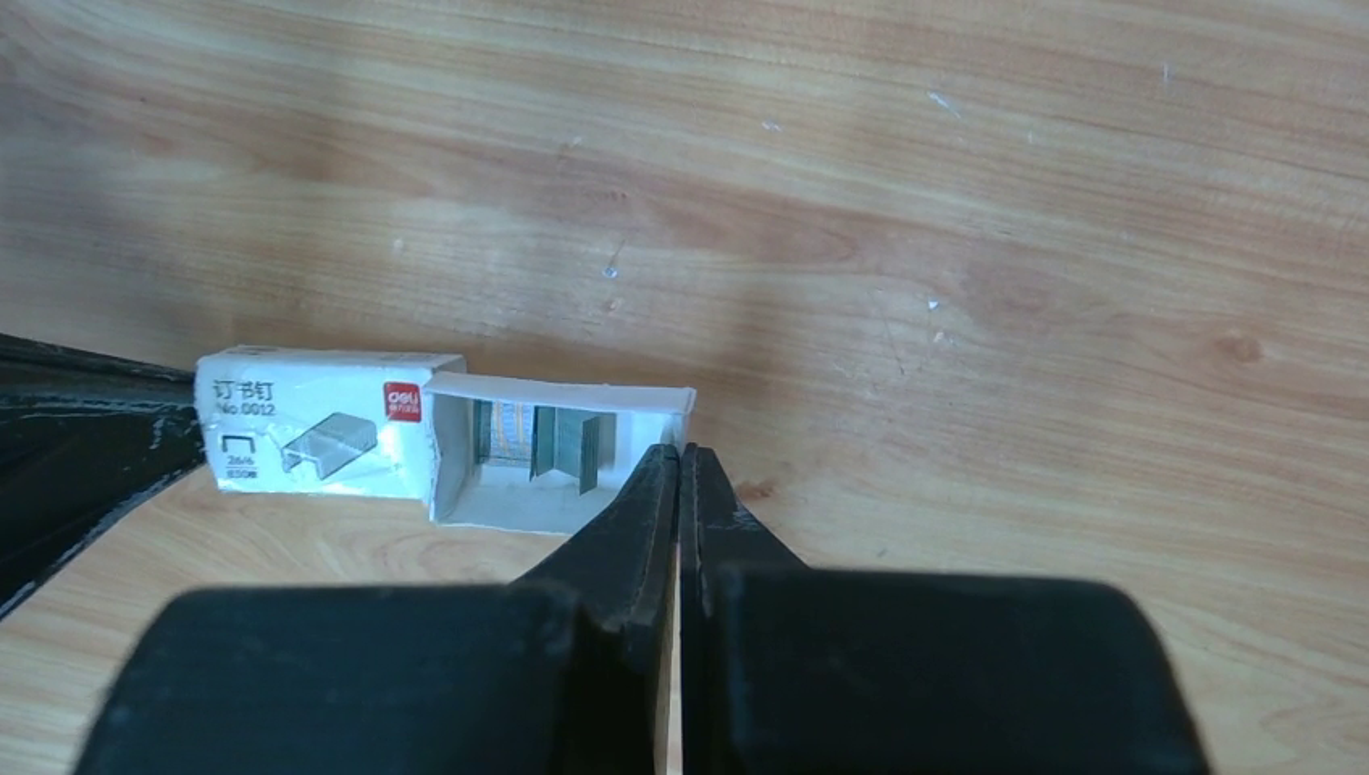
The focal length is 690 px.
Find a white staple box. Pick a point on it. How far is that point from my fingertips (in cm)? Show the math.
Where the fingertips would meet: pixel (649, 467), depth: about 14.9 cm
White staple box: pixel (515, 452), depth: about 14.7 cm
Forward = object depth - fingertip depth = 14.7 - 14.9 = -0.2 cm
Right of the fingertips: about -2.8 cm
Down from the fingertips: about -0.3 cm
Straight-line distance = sqrt(forward^2 + right^2 + down^2) = sqrt((-0.2)^2 + (-2.8)^2 + (-0.3)^2) = 2.8 cm
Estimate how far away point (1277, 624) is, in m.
0.158
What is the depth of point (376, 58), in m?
0.143
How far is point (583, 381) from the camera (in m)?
0.158
